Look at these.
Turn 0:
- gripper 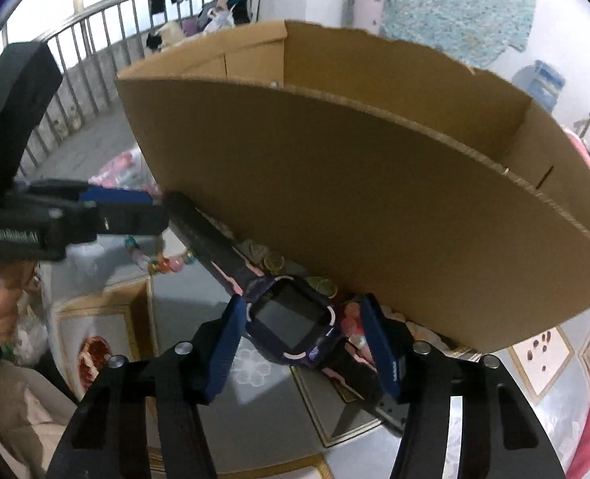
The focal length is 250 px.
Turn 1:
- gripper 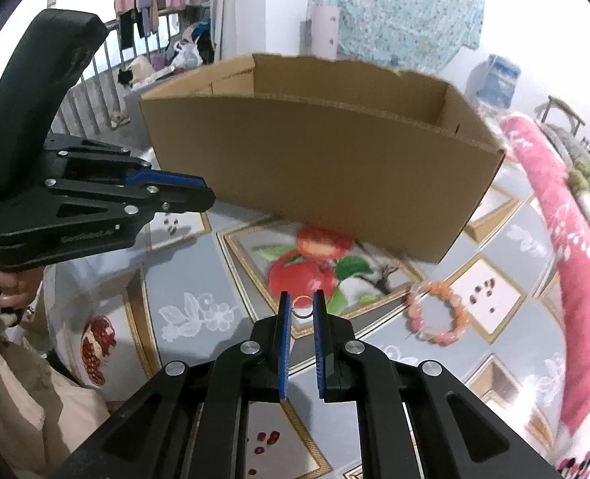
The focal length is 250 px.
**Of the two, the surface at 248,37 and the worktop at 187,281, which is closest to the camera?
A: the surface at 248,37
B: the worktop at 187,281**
B

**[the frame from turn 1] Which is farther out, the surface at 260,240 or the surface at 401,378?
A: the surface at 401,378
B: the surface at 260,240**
B

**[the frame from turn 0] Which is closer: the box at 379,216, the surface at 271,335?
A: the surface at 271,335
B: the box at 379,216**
B

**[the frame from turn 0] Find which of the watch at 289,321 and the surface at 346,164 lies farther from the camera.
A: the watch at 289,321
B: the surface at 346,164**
A

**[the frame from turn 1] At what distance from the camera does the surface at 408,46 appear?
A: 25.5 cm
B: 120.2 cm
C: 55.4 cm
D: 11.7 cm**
B

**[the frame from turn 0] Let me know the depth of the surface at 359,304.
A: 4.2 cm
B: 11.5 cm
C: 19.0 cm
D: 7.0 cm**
B

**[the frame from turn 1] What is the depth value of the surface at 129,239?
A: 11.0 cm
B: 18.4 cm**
A

